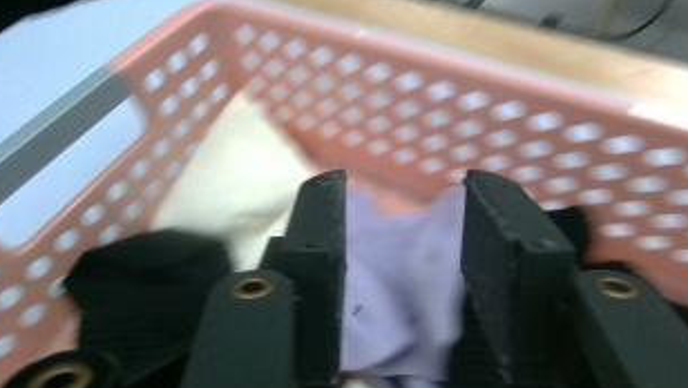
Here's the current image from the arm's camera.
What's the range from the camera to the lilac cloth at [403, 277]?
19.8 centimeters
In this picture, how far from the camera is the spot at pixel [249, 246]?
23.7 centimeters
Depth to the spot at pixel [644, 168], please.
18.2 centimeters
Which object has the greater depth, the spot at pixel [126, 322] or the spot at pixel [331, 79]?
The spot at pixel [331, 79]
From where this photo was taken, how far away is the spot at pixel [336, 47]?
22.1 centimeters
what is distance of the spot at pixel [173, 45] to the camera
23.1 centimeters
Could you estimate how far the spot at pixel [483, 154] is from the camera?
21.9 centimeters
